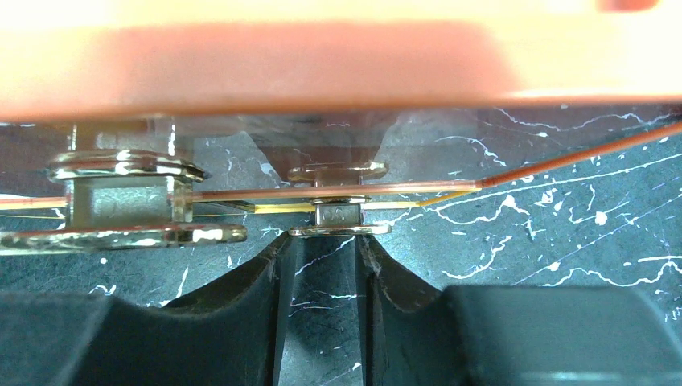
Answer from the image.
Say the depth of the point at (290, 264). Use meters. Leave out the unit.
0.15
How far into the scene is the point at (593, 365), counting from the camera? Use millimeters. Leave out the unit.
29
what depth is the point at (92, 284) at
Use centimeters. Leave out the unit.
17
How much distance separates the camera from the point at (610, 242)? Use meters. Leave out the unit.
0.18
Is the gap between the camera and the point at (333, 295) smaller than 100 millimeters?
no
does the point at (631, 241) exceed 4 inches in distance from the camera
yes
